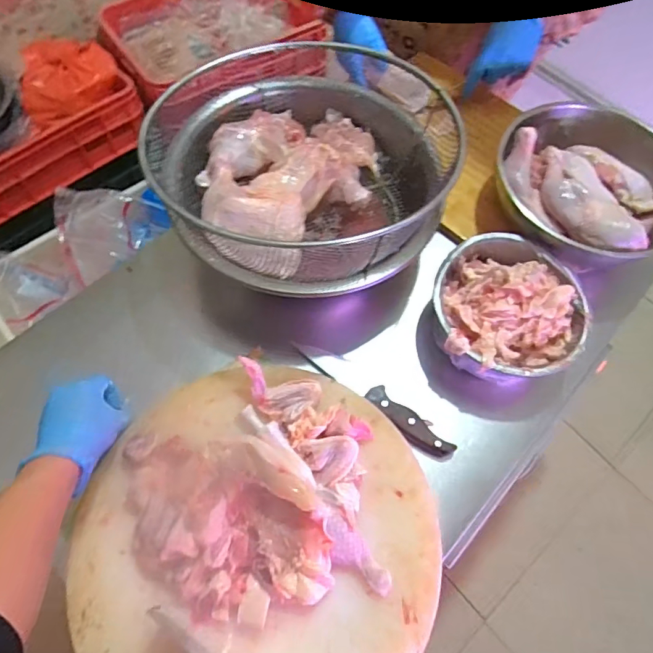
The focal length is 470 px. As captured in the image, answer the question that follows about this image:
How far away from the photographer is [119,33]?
1538mm

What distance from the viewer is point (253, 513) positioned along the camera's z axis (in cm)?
52.7

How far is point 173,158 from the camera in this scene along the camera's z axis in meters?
0.660

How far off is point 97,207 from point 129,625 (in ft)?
3.195

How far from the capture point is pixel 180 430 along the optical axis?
57.4cm

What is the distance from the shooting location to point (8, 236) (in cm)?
136.0

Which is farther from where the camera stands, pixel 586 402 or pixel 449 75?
pixel 586 402

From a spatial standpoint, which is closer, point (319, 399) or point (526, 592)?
point (319, 399)

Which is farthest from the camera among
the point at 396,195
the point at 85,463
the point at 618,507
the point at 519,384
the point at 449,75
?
the point at 618,507

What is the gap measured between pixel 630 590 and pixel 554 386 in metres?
1.258

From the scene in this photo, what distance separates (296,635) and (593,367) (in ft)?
1.762

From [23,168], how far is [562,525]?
1999 mm

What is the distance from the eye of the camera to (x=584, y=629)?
4.962ft

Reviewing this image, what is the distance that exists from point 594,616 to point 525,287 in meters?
1.466

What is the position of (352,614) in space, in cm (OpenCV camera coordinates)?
(2.8, 31.1, 50.9)

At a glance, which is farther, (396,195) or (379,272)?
(396,195)

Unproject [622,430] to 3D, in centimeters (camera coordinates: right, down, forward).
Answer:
(91.7, 32.2, 145.8)

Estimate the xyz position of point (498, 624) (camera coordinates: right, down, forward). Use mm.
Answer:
(596, 1032, 1630)

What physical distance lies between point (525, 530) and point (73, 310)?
165.1 cm

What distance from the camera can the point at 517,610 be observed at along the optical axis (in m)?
1.614

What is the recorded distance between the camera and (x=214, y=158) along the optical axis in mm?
653

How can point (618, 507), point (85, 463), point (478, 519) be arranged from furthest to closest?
point (618, 507) > point (478, 519) > point (85, 463)

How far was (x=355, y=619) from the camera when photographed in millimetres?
506
